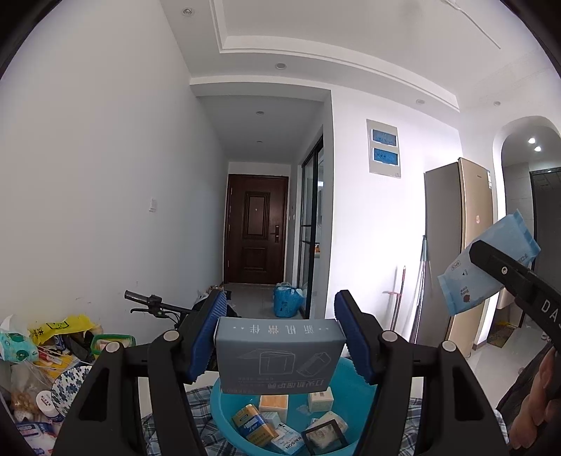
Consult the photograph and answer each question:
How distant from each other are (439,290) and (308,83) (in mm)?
2112

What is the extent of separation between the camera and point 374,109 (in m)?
1.579

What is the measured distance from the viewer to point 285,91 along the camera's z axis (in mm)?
1657

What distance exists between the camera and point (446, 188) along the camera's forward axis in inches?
53.14

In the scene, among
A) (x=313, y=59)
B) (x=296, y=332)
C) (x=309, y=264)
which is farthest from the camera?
(x=309, y=264)

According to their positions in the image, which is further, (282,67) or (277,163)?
(277,163)

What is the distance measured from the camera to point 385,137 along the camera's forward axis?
1587mm

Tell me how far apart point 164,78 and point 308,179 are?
233.4cm

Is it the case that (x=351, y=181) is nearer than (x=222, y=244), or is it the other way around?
(x=351, y=181)

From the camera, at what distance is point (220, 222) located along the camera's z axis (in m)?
3.685

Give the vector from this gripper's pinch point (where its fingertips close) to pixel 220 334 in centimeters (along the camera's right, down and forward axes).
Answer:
(-2.7, 1.0, -4.1)

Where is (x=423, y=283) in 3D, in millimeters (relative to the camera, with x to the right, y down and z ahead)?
(1313, 430, 1621)

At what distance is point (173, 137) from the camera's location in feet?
4.579

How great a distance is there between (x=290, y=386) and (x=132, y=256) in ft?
4.090

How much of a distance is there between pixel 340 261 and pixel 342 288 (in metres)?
0.215

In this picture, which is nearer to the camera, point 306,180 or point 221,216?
point 306,180

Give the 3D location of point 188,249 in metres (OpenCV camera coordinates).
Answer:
(-0.942, 0.127, 2.087)

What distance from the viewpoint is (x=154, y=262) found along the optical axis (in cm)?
130.3

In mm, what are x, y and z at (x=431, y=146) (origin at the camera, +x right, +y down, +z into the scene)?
(1526, -917, 1641)

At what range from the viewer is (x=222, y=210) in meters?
3.882

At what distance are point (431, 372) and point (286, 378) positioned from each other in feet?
0.229

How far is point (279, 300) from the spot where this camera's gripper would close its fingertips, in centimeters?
277.1

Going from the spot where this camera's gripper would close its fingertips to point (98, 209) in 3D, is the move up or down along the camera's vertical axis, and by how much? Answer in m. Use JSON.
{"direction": "up", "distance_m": 0.156}

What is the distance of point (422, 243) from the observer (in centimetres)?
165.5

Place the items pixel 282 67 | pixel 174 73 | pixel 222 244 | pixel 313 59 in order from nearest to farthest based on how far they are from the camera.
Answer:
pixel 174 73, pixel 313 59, pixel 282 67, pixel 222 244

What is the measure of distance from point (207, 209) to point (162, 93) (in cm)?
183.5

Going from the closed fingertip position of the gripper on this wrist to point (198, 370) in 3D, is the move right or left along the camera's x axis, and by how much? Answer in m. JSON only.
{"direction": "left", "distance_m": 0.032}
